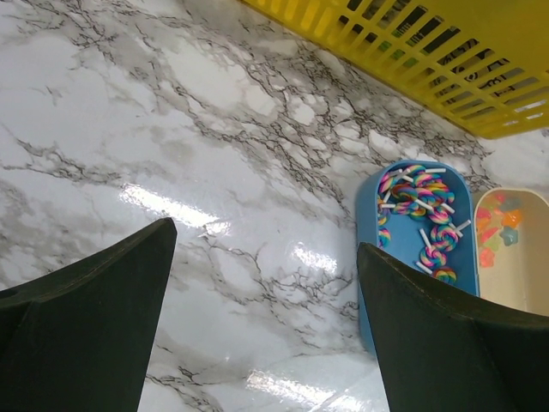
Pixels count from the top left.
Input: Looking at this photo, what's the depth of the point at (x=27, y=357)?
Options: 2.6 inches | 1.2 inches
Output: 2.6 inches
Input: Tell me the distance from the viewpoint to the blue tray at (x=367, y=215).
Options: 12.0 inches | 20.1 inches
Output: 12.0 inches
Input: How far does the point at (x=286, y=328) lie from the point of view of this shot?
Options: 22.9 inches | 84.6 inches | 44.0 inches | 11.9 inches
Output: 11.9 inches
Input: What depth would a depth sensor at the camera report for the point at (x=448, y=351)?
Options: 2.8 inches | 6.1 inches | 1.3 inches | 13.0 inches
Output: 2.8 inches
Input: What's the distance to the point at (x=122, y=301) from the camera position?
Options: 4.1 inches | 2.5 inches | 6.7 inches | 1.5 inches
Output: 4.1 inches
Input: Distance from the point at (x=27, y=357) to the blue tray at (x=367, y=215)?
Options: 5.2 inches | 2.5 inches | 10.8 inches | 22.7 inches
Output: 10.8 inches
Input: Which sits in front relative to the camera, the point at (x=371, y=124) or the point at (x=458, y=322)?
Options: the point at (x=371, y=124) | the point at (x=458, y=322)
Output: the point at (x=458, y=322)
